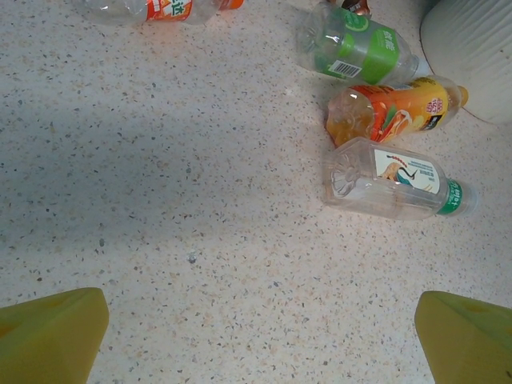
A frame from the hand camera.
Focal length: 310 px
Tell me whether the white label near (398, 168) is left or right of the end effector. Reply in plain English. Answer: For alignment with the white label near (398, 168), the direction of travel is right.
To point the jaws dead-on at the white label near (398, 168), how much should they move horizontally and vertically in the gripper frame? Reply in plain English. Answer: To line the gripper up with the white label near (398, 168) in its own frame, it should move 11.9 centimeters right and 3.2 centimeters down.
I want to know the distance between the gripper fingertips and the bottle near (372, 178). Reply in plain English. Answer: Distance from the claw tips to the bottle near (372, 178) is estimated at 19.3 centimeters.
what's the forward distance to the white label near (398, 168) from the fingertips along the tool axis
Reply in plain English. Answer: The along-axis distance from the fingertips to the white label near (398, 168) works out to 18.4 centimeters.
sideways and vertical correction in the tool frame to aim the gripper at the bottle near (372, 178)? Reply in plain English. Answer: The in-plane displacement from the gripper axis to the bottle near (372, 178) amounts to 9.1 centimeters right and 3.3 centimeters down.
